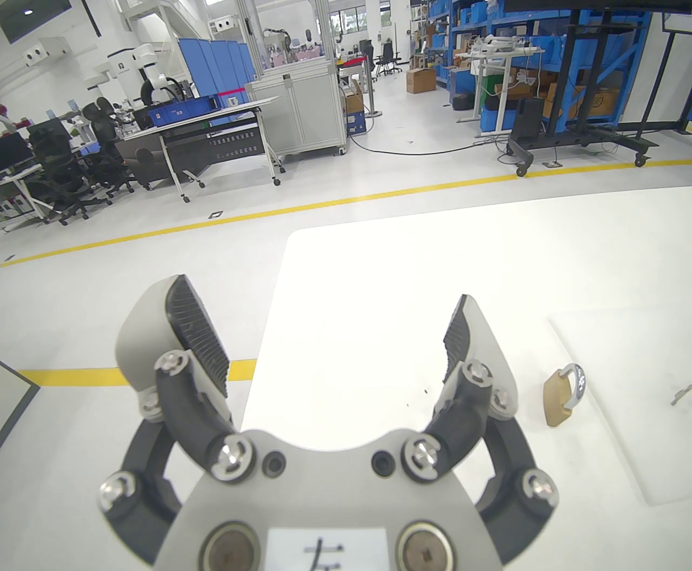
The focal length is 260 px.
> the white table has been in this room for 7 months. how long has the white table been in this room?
it's been here for 7 months.
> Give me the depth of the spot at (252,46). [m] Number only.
2.49
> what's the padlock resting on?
it's resting on the white table.
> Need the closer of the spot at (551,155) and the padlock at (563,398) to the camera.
padlock at (563,398)
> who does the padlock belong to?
i can't tell who owns the padlock from a photo.
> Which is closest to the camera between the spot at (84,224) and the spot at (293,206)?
spot at (293,206)
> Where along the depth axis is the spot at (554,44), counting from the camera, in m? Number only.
2.00
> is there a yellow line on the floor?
yes, there's a yellow line running along the floor.
